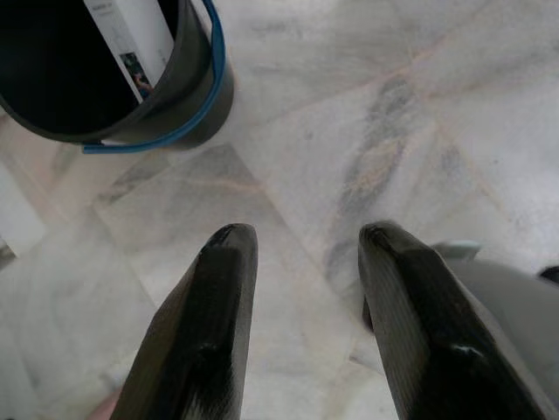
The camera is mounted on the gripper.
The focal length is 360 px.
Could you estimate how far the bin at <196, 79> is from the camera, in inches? 19.5 inches
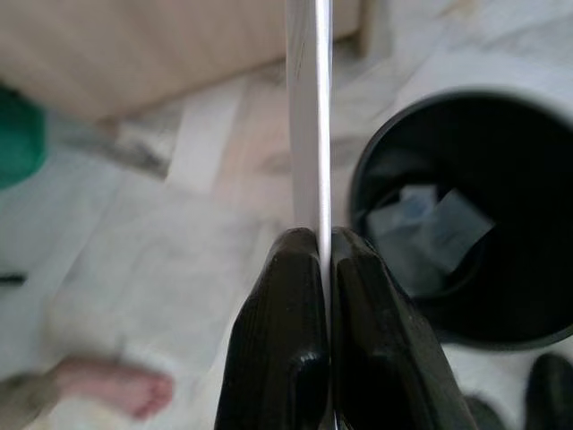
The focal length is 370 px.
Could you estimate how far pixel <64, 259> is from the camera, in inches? 32.6 inches
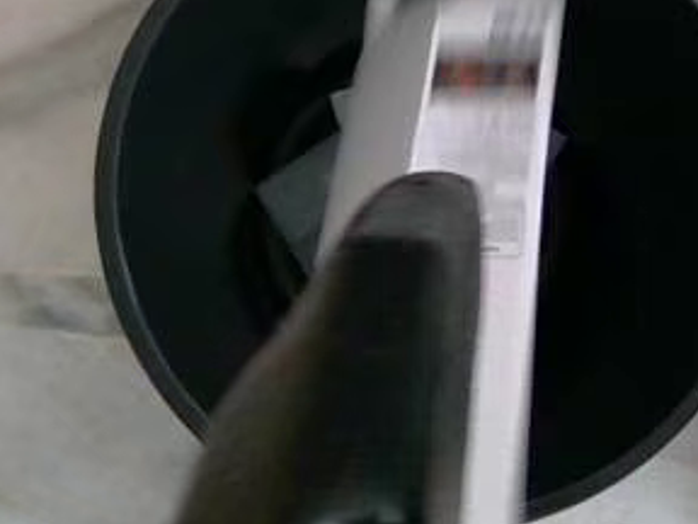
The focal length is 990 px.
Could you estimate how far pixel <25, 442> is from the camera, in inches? 28.5 inches
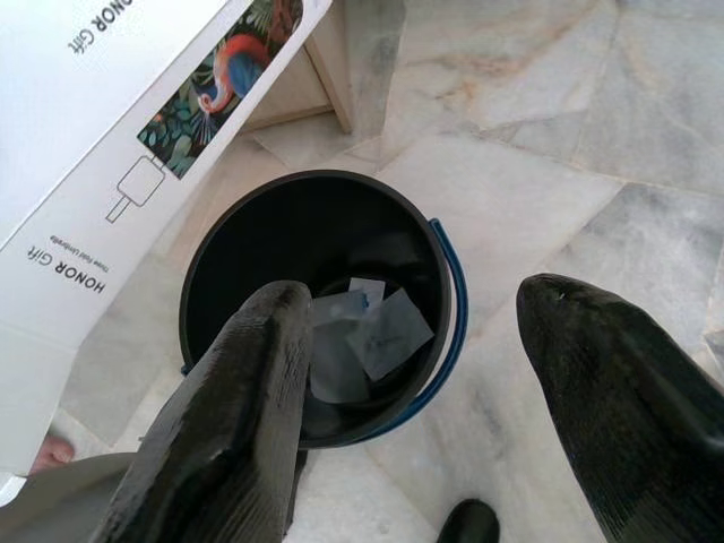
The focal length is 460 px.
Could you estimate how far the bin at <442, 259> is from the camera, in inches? 17.8 inches
